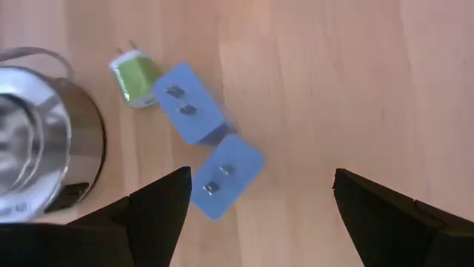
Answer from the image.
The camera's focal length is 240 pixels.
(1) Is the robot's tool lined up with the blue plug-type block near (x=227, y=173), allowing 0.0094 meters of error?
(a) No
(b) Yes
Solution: (a)
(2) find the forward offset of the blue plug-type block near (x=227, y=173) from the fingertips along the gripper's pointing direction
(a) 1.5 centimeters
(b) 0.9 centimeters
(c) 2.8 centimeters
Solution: (c)
